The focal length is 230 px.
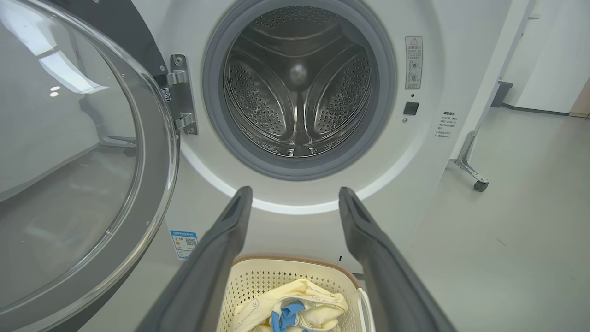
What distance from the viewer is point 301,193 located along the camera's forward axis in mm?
483

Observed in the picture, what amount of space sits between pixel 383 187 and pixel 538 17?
361.1 centimetres

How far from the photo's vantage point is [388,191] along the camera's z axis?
446mm

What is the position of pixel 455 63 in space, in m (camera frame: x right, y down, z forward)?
(0.239, -0.144, 0.331)

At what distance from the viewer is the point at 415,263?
0.649m

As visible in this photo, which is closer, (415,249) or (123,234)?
(123,234)

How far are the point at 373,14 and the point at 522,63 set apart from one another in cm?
358.9

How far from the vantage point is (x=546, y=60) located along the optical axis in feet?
7.863

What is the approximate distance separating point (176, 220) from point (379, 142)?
1.518 feet

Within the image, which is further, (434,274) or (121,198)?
(434,274)

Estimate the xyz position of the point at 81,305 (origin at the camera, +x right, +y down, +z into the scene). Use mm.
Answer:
(-186, 127, 188)

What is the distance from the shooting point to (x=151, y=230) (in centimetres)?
24.6

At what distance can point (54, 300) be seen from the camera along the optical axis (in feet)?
0.629

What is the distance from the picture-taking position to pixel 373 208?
18.48 inches

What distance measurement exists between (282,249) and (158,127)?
15.65 inches

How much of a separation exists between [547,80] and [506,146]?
1.957 m

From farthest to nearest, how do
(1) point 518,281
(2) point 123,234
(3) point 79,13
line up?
(1) point 518,281
(2) point 123,234
(3) point 79,13

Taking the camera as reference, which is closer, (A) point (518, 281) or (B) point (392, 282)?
(B) point (392, 282)

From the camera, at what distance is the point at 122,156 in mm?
276

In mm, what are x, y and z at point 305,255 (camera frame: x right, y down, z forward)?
(28, 229, 551)

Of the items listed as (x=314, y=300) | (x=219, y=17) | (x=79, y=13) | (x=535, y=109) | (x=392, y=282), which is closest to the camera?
(x=392, y=282)

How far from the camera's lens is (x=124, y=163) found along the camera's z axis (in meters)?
0.279

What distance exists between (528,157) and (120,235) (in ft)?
6.689
